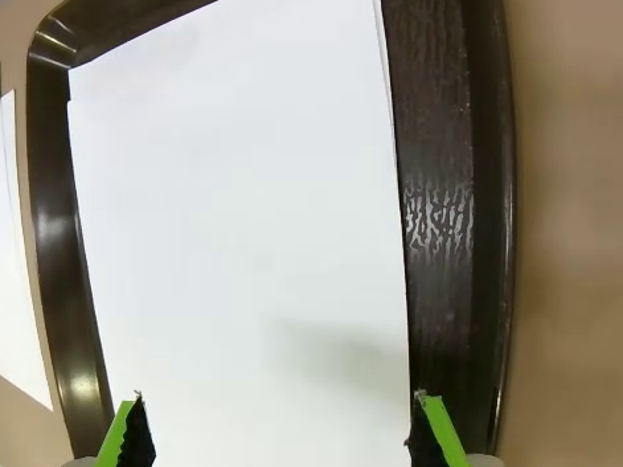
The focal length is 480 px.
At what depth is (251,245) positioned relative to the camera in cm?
20.4

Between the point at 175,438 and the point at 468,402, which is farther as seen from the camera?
the point at 175,438

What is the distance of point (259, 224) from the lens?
19.9cm

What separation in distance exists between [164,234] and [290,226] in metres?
0.080

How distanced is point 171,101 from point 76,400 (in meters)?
0.221

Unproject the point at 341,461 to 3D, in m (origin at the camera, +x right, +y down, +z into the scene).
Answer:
(0.014, 0.098, 0.190)

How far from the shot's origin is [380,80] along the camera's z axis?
0.161 metres

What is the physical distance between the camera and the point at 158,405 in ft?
0.860

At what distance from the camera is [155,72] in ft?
0.742

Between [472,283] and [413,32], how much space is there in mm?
87

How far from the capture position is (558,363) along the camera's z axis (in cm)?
14.5

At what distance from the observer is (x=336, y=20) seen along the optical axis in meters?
0.166

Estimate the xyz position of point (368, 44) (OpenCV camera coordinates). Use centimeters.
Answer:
(2.1, -6.8, 16.1)

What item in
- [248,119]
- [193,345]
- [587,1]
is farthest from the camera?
[193,345]

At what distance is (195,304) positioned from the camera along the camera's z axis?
23.0cm

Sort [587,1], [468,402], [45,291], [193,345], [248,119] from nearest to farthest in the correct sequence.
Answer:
[587,1] → [468,402] → [248,119] → [193,345] → [45,291]

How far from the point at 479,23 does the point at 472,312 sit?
93mm

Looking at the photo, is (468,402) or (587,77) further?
(468,402)

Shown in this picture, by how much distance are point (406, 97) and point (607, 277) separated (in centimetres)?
9.0

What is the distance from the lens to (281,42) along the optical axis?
0.596 feet

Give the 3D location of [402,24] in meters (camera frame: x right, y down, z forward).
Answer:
(0.032, -0.072, 0.153)

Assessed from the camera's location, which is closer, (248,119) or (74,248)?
(248,119)

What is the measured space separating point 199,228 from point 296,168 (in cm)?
6.4
